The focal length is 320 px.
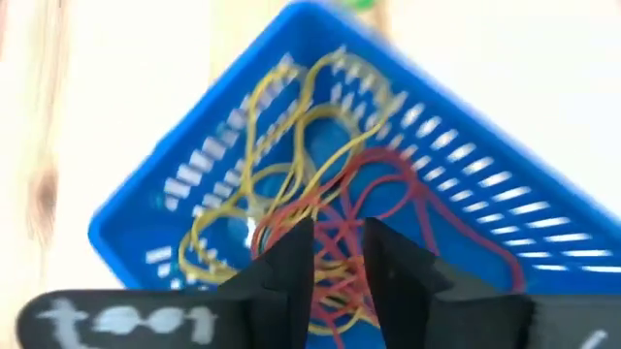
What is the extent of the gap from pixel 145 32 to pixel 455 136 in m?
0.18

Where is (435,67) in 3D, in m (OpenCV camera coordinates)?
(0.061, -0.055, 0.156)

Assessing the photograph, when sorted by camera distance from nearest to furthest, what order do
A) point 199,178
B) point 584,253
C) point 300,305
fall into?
point 300,305 < point 584,253 < point 199,178

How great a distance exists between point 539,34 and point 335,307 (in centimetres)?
16.3

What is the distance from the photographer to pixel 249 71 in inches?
4.27

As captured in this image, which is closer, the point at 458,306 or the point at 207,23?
the point at 458,306

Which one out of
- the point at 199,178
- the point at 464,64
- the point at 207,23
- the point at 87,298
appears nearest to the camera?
the point at 87,298

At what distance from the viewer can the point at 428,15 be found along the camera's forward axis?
0.16 metres

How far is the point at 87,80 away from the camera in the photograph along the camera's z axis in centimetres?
18.3

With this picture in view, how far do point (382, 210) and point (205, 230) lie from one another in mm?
82

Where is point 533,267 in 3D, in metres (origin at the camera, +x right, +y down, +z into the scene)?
(0.090, 0.036, 0.127)

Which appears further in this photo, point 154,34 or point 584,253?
point 154,34

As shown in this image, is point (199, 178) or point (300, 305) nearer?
point (300, 305)

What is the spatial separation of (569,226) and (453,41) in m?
0.10

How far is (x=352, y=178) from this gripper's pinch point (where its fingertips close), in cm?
4.3

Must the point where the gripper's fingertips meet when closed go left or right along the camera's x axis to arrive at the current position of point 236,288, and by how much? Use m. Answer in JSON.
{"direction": "left", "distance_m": 0.025}

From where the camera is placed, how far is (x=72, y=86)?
18.3cm

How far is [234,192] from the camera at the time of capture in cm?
14.9

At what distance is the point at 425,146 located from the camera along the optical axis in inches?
4.70

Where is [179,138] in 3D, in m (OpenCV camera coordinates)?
(-0.045, -0.013, 0.106)

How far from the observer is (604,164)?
138 mm

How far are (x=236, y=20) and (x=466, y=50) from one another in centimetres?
12.4

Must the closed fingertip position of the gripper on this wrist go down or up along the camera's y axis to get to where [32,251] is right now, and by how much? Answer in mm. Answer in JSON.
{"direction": "down", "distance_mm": 21}

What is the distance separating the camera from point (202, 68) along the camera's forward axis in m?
0.17

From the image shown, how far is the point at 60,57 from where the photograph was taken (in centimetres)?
18.8

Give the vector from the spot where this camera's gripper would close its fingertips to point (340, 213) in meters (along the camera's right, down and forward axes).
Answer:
(0.002, -0.003, 0.036)
